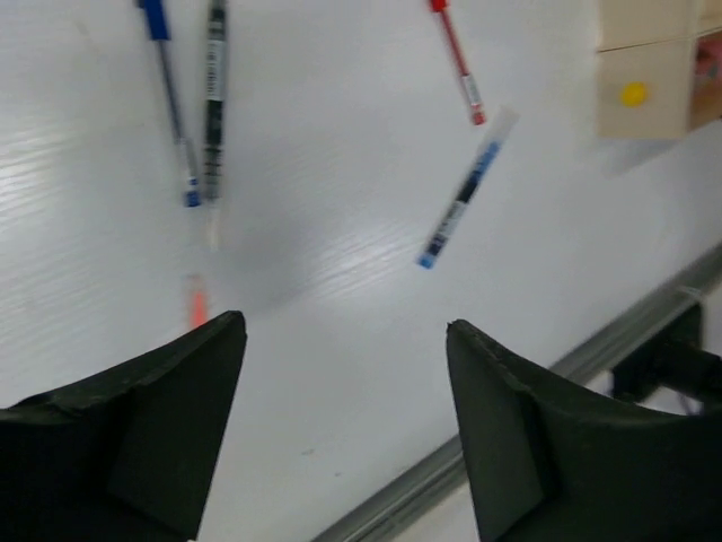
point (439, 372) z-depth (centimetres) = 39.0
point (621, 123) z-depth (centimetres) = 38.9
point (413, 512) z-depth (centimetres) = 41.9
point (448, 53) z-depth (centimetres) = 30.8
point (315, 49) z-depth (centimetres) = 26.2
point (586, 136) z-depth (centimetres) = 40.3
